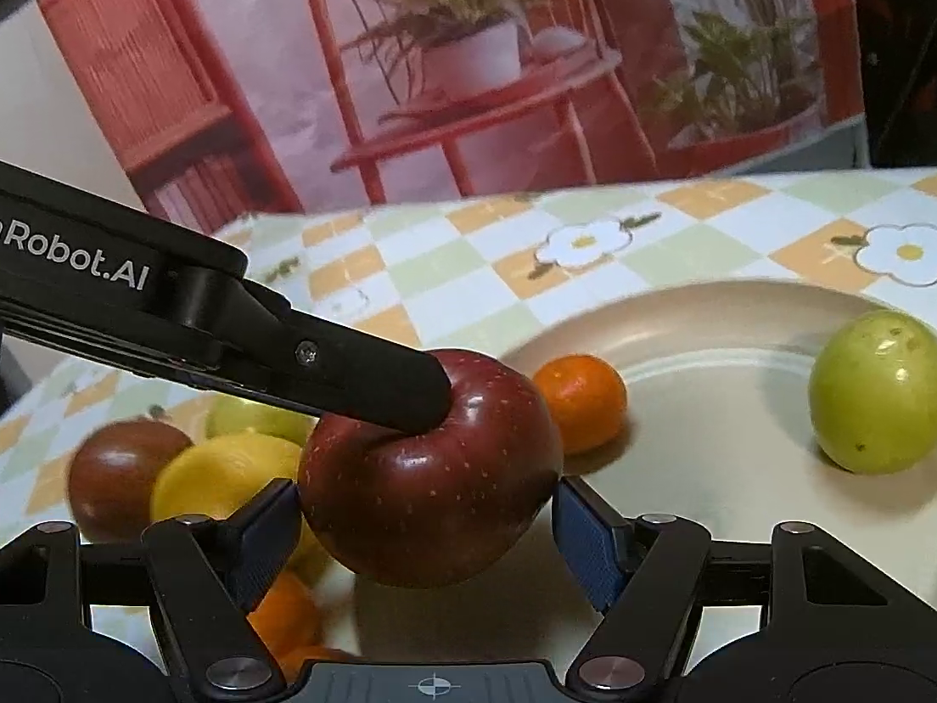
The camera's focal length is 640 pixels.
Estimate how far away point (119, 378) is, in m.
0.450
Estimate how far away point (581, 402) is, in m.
0.204
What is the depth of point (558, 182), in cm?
94.2
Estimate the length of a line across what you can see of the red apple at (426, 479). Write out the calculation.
Actual size ≈ 5.9 cm
Edge pixels: (321, 543), (547, 407)
Apparent size = √((547 − 321)² + (543 − 407)²) = 264 px
